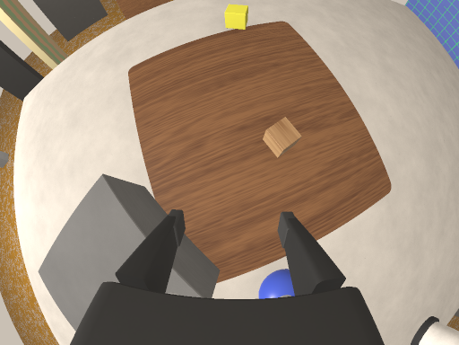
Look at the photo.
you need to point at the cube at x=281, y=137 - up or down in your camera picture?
up
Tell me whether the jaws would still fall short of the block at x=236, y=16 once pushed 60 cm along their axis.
no
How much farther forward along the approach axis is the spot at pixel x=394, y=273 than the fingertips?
2.7 cm
